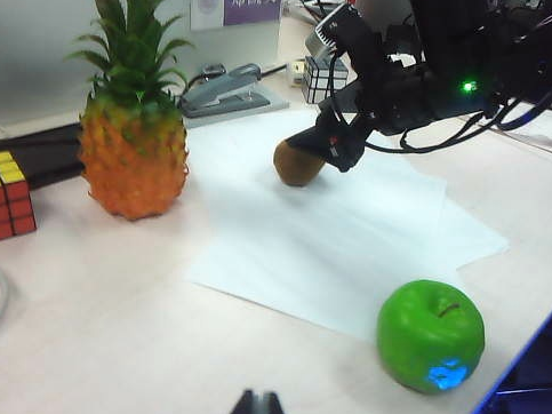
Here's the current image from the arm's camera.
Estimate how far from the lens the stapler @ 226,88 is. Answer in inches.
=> 29
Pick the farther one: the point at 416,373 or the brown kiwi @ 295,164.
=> brown kiwi @ 295,164
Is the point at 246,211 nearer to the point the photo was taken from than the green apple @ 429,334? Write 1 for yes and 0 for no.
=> 0
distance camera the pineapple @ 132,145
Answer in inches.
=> 19
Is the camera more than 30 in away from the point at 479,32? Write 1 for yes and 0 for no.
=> 0
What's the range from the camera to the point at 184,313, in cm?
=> 44
